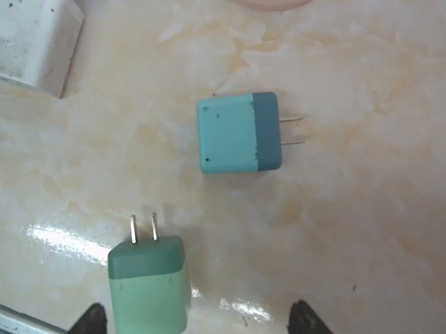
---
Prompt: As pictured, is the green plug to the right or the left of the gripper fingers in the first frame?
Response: left

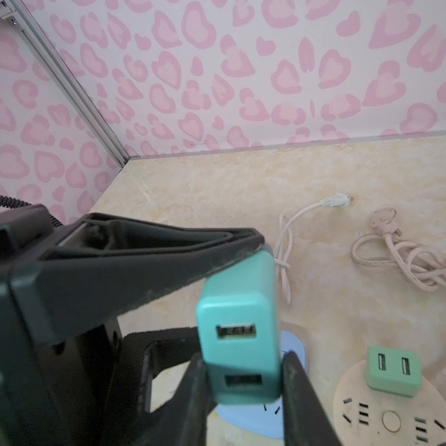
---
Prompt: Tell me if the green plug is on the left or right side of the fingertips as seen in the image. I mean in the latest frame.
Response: right

